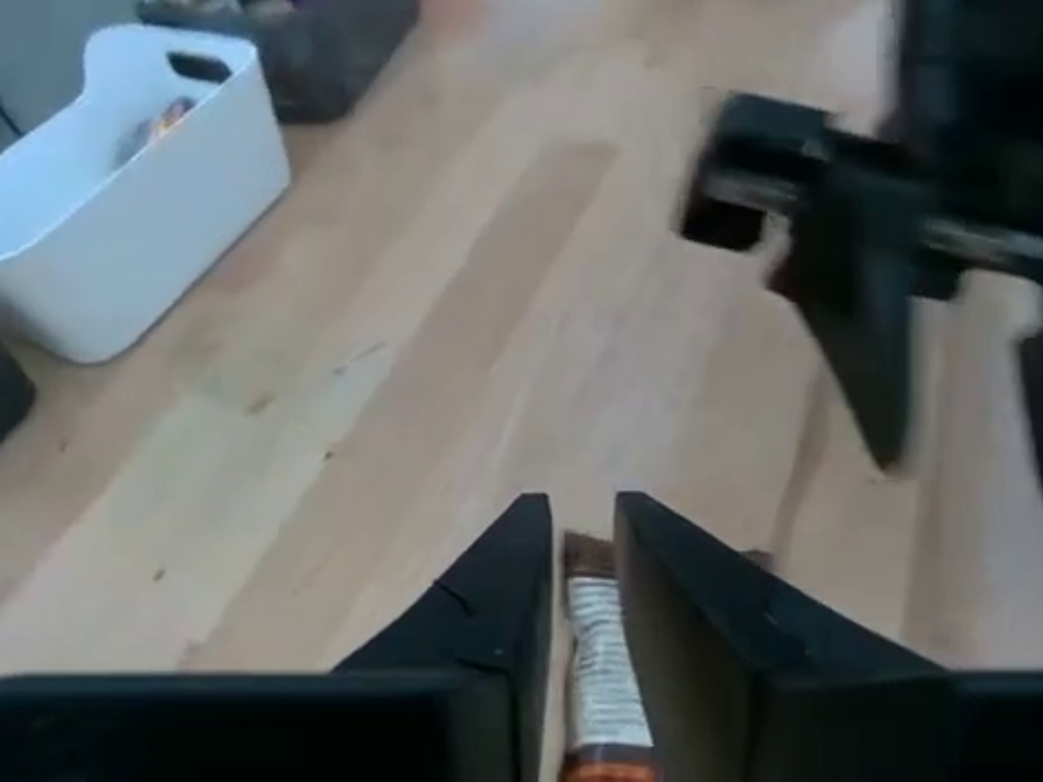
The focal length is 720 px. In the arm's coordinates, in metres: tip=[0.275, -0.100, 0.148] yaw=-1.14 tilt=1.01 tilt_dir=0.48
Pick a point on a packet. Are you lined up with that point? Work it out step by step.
Packet: at (597, 663)
Spot straight below the gripper: (574, 737)
Gap right in the image ~ 0.009 m
Gap up in the image ~ 0.024 m
Image right, in the arm's axes = (cos(yaw), sin(yaw)) = (cos(-1.14), sin(-1.14)) = (0.418, -0.909)
Image up, in the arm's axes = (-sin(yaw), cos(yaw)) = (0.909, 0.418)
Move = gap right * image right + gap up * image up = 0.009 * (0.418, -0.909) + 0.024 * (0.909, 0.418) = (0.026, 0.002) m
Goal = tip + move = (0.275, -0.100) + (0.026, 0.002) = (0.301, -0.098) m
Length of the move = sqrt(0.026**2 + 0.002**2) = 0.026 m
Lined up (within 0.02 m)? 0.026 >= 0.02, so no
